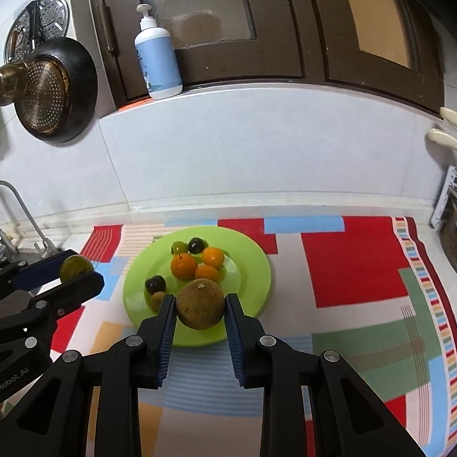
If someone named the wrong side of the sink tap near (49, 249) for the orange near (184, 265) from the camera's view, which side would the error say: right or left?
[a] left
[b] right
[a] left
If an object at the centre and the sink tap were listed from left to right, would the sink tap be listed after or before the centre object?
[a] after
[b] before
[b] before
